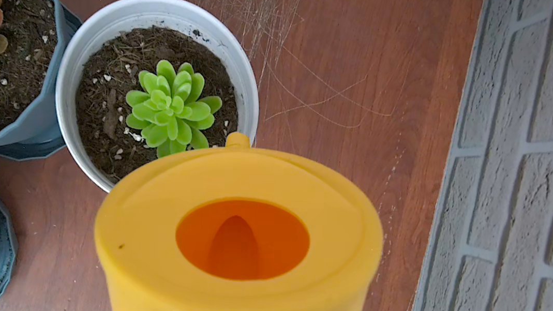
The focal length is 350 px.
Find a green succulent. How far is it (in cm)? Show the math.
Position in the image: (169, 115)
Opposite edges: (144, 137), (204, 81)
Apparent size = √((204 - 144)² + (137 - 81)²) = 82 px
Physical size ≈ 5.5 cm
Depth = focal length · physical size / apparent size = 350 · 5.5 / 82 = 23.5 cm
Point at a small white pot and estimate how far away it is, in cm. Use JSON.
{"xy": [142, 11], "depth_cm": 23.3}
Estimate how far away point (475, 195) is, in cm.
43.2
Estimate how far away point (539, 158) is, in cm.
37.3
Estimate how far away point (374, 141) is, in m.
0.41
